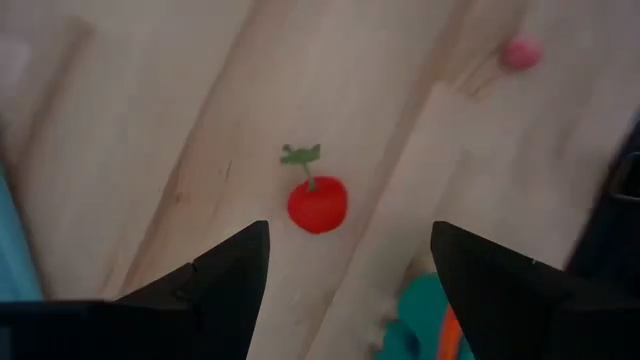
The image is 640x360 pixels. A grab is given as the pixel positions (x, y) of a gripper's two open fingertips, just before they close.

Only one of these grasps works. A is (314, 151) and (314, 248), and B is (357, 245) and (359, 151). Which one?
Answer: A

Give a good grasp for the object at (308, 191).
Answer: [[286, 234], [342, 165]]

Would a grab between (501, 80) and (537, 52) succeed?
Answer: Yes

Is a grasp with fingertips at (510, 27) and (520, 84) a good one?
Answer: Yes

